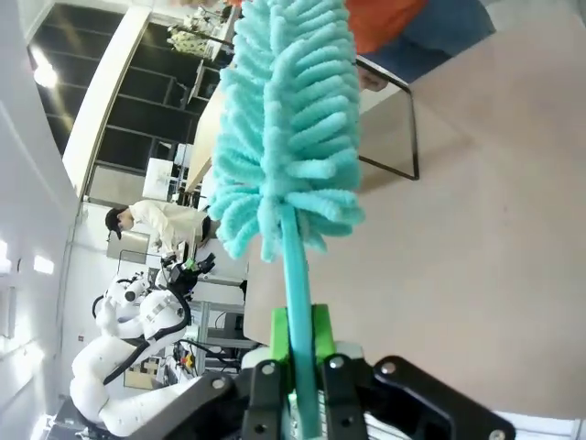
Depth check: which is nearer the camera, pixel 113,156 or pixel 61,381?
Pixel 61,381, I think.

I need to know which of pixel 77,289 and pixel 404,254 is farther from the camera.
I'd go with pixel 77,289.

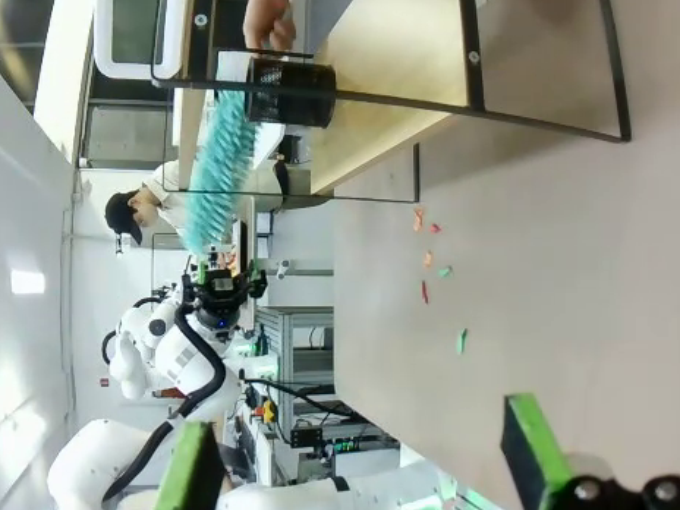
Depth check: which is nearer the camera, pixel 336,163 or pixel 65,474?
Pixel 336,163, I think.

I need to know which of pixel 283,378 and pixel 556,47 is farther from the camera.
I'd go with pixel 283,378.

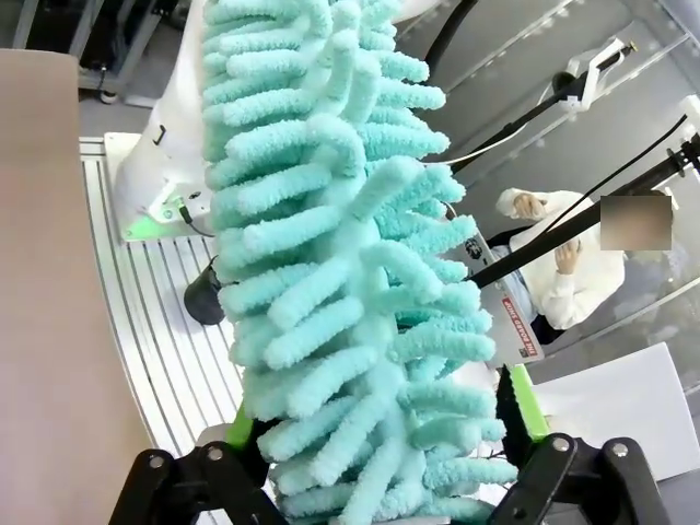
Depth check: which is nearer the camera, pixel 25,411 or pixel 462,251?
Pixel 25,411, I think.

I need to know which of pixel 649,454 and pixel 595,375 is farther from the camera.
I'd go with pixel 649,454.

